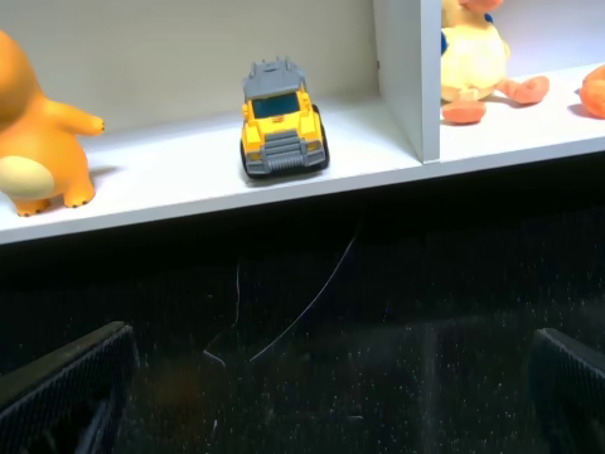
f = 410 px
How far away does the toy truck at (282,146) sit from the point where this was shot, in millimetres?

around 286 mm

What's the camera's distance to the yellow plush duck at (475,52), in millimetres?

around 324 mm

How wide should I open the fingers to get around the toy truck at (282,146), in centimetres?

around 5.4 cm

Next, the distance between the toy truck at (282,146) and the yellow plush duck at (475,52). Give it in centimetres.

around 17.7 cm

